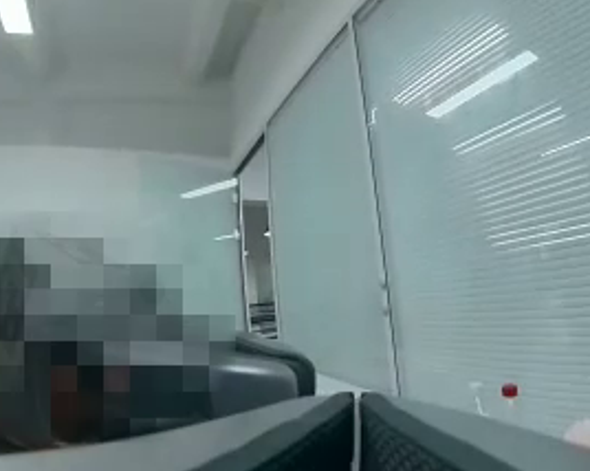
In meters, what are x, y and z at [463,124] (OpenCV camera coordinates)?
(0.508, -0.346, 0.899)

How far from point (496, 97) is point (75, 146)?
3.580 m

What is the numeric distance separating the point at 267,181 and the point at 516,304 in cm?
190.6

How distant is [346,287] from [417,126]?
0.770 m

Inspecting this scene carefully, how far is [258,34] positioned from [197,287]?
2359 mm

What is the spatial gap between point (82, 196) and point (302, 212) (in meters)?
2.356

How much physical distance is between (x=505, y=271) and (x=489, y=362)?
0.273 m

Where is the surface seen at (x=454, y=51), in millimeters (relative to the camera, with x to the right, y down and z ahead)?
(501, -606, 910)

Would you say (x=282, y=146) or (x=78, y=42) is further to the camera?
(x=78, y=42)

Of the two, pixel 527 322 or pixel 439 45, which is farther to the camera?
pixel 439 45

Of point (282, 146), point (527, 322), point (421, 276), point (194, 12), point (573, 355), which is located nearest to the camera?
point (573, 355)

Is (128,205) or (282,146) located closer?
(282,146)

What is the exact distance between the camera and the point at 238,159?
10.188ft

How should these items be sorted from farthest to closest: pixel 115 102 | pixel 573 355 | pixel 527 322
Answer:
pixel 115 102
pixel 527 322
pixel 573 355

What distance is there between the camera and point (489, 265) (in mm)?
825

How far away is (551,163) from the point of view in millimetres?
651

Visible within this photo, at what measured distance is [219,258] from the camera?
3179 millimetres

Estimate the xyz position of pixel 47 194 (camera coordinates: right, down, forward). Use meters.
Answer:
(-2.379, -0.374, 2.882)

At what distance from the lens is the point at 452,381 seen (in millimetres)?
933

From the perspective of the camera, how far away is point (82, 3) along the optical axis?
2.440 m

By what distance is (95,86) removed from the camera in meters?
3.166

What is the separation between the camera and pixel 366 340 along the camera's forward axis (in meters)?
1.344

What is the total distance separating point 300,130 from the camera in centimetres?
192.0
